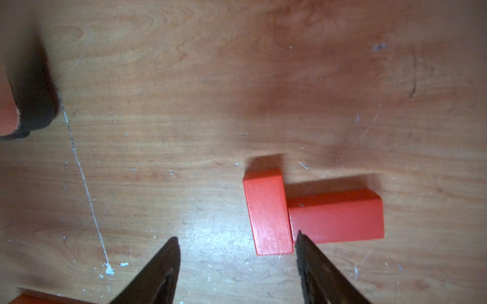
Determine whether the small red rectangular block at [262, 184] is within 2.5 centimeters of the end-effector fingertips. Yes or no? -> No.
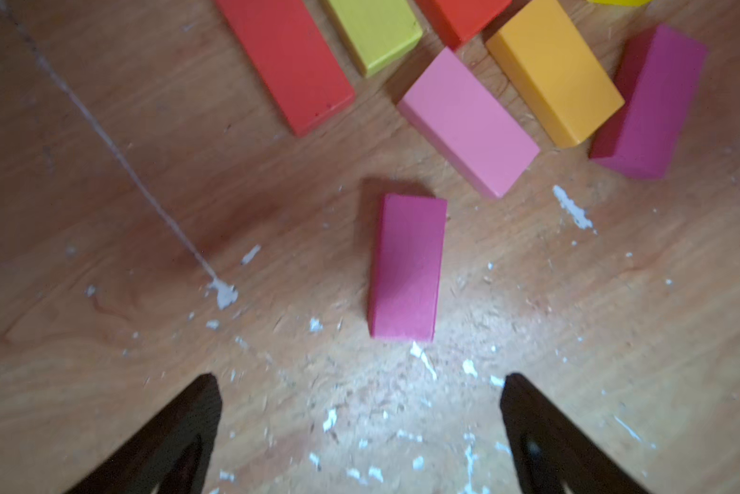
Determine whether the magenta rectangular block at [657, 77] is within 7.3 centimeters of the end-effector fingertips. Yes or no? -> No.
